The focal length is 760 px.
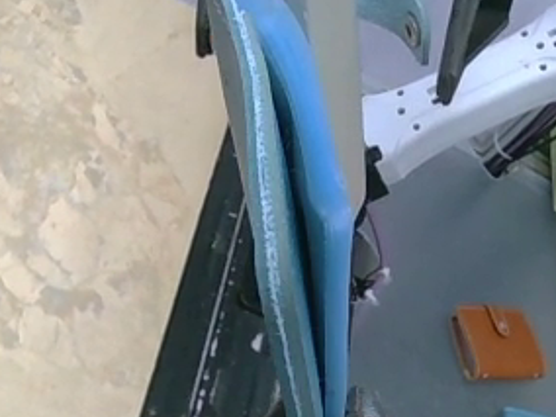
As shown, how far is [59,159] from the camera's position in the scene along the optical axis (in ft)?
2.202

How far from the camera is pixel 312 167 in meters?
0.106

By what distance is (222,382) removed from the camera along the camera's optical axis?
615mm

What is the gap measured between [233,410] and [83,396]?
0.117 meters

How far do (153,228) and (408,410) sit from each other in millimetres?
279

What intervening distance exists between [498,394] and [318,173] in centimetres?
69.9

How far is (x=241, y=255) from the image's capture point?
27.66 inches

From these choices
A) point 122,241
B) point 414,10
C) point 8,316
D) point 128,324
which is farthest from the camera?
point 122,241

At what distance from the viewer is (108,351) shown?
0.590 metres

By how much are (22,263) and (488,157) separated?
23.47 inches

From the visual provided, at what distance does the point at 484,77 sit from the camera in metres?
0.590

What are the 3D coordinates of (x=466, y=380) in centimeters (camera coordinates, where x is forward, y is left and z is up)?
(73.2, -18.8, -17.1)

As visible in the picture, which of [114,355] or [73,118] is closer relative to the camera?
[114,355]

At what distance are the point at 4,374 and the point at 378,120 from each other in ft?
1.105

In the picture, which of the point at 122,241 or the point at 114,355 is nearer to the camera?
the point at 114,355

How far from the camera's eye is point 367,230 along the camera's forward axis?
2.592 ft

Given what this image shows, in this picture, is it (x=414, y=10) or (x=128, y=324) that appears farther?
(x=128, y=324)

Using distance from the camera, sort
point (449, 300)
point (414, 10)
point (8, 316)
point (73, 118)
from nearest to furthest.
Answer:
1. point (414, 10)
2. point (8, 316)
3. point (73, 118)
4. point (449, 300)

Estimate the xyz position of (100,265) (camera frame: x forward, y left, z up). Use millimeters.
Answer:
(631, 140, -47)

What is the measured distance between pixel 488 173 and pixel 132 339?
0.536m

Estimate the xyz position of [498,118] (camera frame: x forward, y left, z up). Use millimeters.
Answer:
(607, -178, 73)

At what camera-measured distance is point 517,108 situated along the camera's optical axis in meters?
0.598

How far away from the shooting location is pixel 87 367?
1.884 ft
